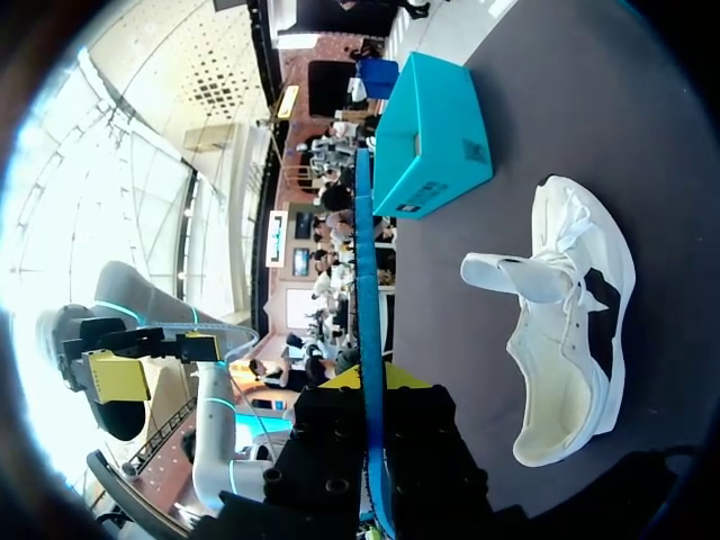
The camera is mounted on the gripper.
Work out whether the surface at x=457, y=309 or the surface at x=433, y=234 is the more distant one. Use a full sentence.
In terms of distance to the camera, between the surface at x=457, y=309 and the surface at x=433, y=234 the larger belongs to the surface at x=433, y=234.
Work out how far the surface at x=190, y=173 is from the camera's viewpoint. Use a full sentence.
The estimated depth of the surface at x=190, y=173 from the camera is 164 in.
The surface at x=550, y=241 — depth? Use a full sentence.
In camera coordinates, the surface at x=550, y=241 has a depth of 7 in.
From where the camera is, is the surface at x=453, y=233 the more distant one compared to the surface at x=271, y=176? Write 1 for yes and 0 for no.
0
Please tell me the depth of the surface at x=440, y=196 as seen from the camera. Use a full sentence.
From the viewpoint of this photo, the surface at x=440, y=196 is 19 in away.
